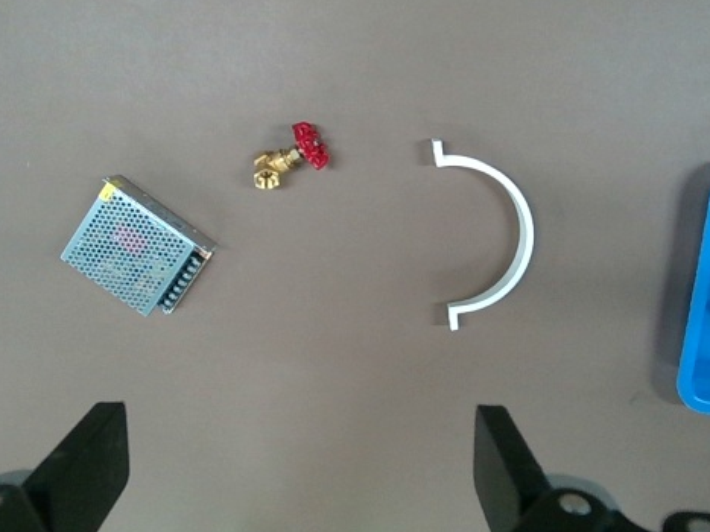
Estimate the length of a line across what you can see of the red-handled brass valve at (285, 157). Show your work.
Real size ≈ 7.6 cm
Endpoints: (254, 173), (321, 140)
Apparent size = sqrt((321 - 254)^2 + (173 - 140)^2) = 75 px
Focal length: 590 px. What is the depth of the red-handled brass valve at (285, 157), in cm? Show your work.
Depth = focal length * real size / apparent size = 590 * 7.6 / 75 = 59.8 cm
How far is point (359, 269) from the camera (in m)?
0.63
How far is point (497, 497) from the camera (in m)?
0.13
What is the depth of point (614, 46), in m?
0.58
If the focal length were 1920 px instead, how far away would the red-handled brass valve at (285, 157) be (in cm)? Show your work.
Depth = focal length * real size / apparent size = 1920 * 7.6 / 75 = 194.6 cm
